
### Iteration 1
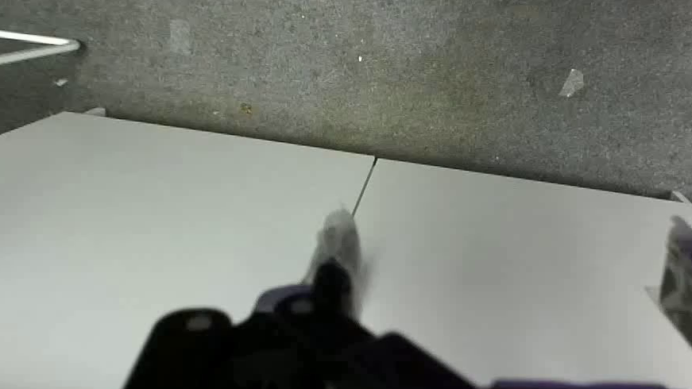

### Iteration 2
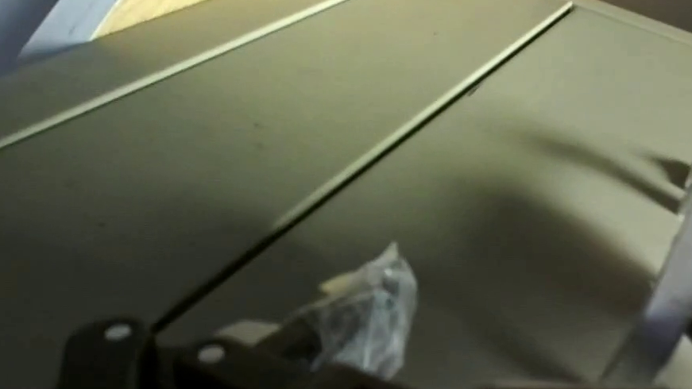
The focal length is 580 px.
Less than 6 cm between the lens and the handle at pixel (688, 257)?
no
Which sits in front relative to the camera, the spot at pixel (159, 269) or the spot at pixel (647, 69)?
the spot at pixel (159, 269)
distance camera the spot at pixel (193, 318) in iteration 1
10.8 cm
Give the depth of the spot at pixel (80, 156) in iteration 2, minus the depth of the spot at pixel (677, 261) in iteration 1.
4.0 cm
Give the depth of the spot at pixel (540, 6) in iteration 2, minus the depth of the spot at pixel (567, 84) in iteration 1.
-71.3 cm
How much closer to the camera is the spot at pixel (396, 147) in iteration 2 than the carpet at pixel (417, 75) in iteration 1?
85.1 cm
